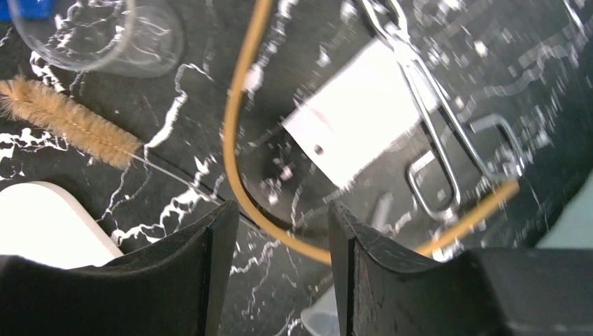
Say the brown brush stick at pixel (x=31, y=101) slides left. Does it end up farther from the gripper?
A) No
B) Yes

B

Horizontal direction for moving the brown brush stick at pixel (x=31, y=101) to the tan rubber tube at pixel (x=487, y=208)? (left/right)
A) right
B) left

A

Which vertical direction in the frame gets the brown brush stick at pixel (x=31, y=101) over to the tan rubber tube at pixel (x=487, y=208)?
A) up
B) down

B

